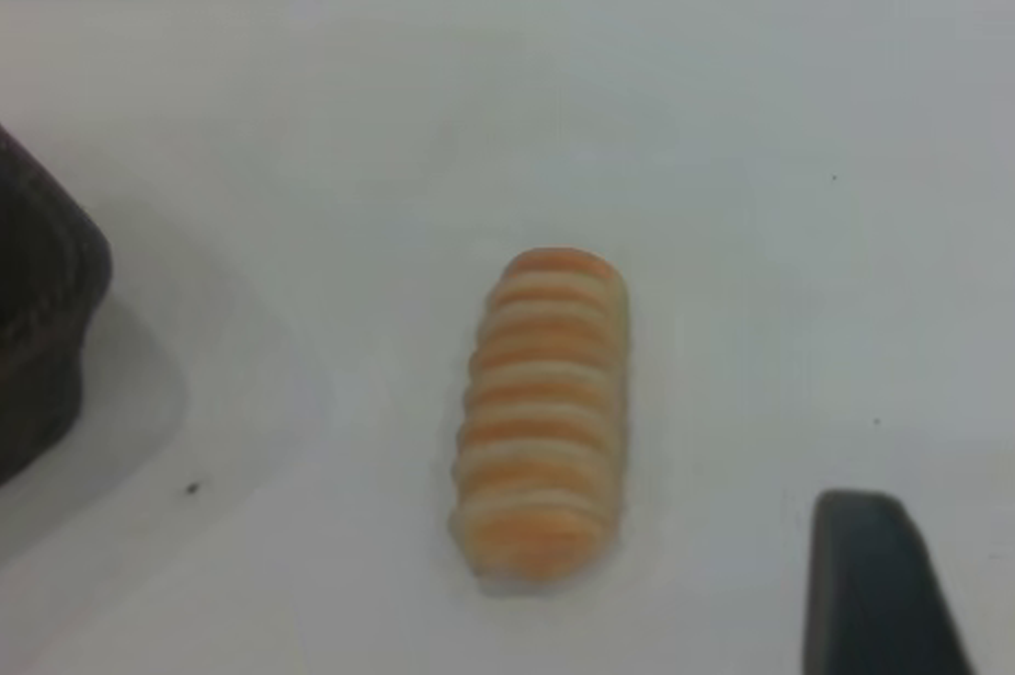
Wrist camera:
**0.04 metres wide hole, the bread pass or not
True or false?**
False.

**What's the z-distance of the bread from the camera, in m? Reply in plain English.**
Somewhere near 0.489 metres.

